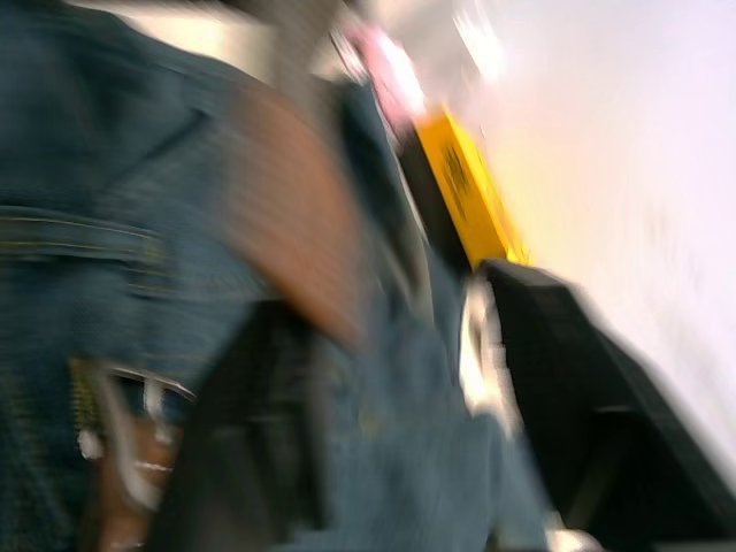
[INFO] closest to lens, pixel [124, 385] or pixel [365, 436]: Pixel [124, 385].
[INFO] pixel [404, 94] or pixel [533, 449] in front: Pixel [533, 449].
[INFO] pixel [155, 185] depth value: 7.4in.
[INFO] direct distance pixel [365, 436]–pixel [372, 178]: 7.6in.
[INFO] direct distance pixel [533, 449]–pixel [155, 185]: 6.9in.
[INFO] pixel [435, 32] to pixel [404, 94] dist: 6.3in.
